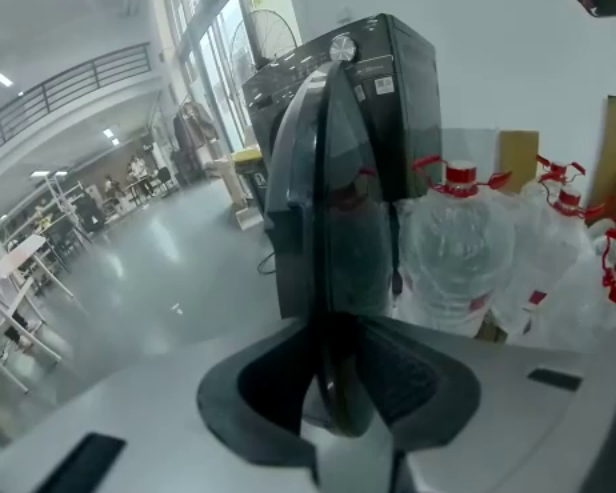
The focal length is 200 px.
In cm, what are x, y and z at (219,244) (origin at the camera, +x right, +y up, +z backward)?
(-67.7, 0.4, -149.8)

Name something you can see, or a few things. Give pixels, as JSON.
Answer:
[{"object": "door", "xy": [334, 180]}]

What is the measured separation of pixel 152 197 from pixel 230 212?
11.441ft

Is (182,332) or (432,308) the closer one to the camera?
(432,308)

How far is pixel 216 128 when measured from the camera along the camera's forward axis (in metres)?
3.108

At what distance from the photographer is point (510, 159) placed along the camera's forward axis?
612 millimetres

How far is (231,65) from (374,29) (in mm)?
2857

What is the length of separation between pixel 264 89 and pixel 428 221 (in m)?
0.630

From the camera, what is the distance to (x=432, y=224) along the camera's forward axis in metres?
0.359

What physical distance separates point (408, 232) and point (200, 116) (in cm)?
387.9

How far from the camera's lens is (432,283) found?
399 mm

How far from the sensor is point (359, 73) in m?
0.329

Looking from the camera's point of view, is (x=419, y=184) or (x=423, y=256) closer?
(x=423, y=256)

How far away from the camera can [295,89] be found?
45.5 cm

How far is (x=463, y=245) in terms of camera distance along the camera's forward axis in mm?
320

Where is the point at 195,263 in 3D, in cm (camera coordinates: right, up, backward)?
(-81.3, -13.6, -138.9)

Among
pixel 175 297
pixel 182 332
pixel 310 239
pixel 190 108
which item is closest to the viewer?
pixel 310 239

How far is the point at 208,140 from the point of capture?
311.6 centimetres
